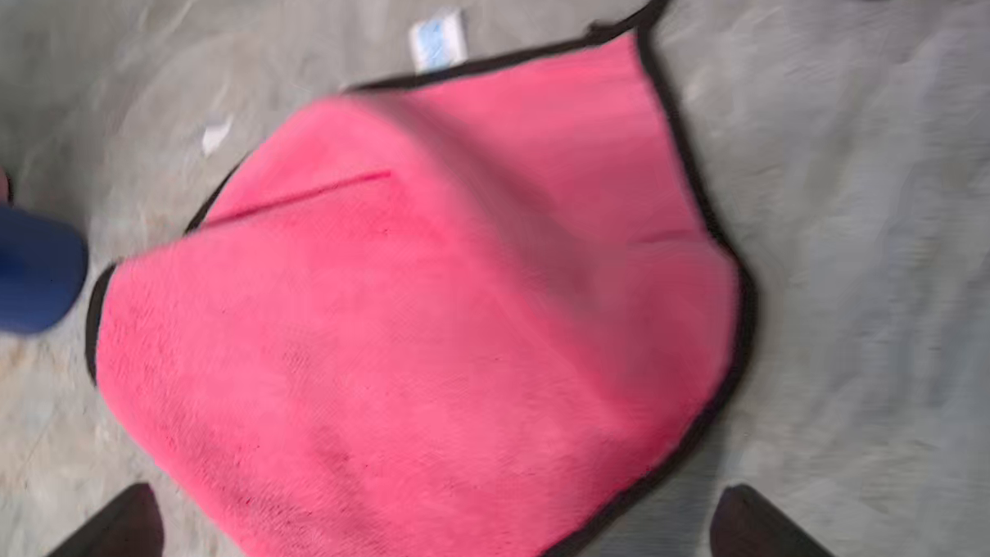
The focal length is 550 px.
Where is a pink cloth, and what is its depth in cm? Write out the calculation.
Position in the image: (425, 346)
Opposite edges: (240, 544), (680, 163)
Apparent size = √((680 - 240)² + (544 - 163)²) = 582 px
Physical size ≈ 23.8 cm
Depth = focal length · physical size / apparent size = 550 · 23.8 / 582 = 22.5 cm
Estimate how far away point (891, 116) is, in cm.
21.4
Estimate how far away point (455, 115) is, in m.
0.273
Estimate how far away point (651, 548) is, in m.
0.195
